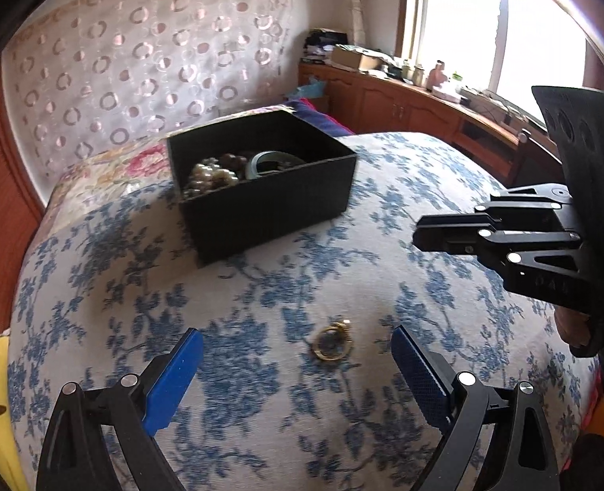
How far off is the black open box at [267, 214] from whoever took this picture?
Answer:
That's 6.3 inches.
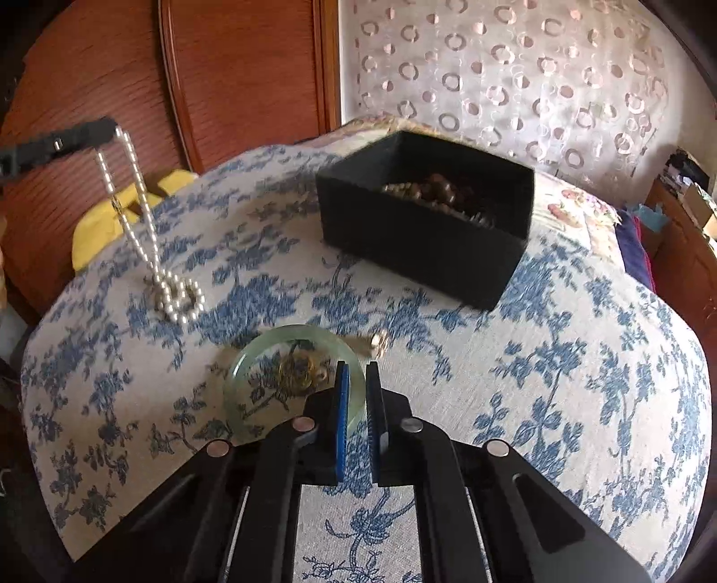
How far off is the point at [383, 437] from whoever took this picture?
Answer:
That's 2.9 inches.
